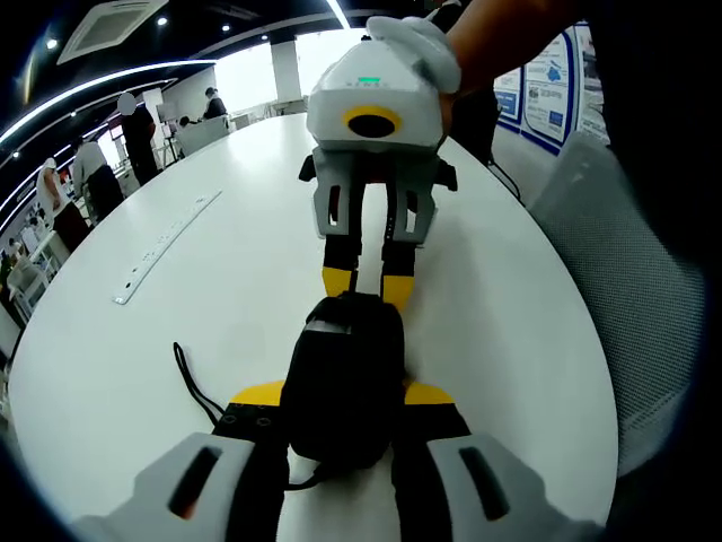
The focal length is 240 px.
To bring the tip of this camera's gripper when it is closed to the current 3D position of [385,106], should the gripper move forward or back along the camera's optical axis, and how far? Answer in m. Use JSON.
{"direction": "back", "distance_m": 0.033}

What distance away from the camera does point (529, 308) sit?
7.02 inches

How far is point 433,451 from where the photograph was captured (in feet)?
0.163

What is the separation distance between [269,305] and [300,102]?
595.3 centimetres

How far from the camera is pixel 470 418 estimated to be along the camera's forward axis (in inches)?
4.81

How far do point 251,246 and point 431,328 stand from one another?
8.47 inches

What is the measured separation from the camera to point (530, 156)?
4.833 feet

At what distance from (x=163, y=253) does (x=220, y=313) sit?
19.0 centimetres

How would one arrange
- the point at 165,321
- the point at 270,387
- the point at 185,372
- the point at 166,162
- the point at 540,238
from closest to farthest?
the point at 270,387
the point at 185,372
the point at 165,321
the point at 540,238
the point at 166,162

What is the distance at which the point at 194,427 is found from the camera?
119 millimetres

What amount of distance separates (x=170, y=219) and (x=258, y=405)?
0.442 meters

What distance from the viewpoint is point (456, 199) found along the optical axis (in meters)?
0.327

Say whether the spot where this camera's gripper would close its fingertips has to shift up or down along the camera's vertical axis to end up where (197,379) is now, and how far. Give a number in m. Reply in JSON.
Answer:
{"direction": "down", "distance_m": 0.023}

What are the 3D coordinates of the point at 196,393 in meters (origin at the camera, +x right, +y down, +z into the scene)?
(-0.117, 0.090, 0.138)

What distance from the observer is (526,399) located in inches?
4.81

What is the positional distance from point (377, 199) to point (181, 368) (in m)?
0.313

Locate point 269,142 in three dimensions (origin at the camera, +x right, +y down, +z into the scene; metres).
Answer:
(-0.286, -0.471, 0.713)

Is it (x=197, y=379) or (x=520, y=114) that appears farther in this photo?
(x=520, y=114)

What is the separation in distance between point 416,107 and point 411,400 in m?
0.122

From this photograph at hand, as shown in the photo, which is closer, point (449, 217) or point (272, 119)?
point (449, 217)

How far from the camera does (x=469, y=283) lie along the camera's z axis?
8.11 inches

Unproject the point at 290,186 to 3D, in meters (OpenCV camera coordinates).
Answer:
(-0.102, -0.154, 0.381)

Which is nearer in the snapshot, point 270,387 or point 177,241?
point 270,387

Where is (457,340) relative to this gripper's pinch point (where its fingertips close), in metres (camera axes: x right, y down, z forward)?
(0.080, -0.009, 0.051)

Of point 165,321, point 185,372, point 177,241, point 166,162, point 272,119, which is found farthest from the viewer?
point 166,162

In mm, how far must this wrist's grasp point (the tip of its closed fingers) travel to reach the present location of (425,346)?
73

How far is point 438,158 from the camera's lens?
137 mm
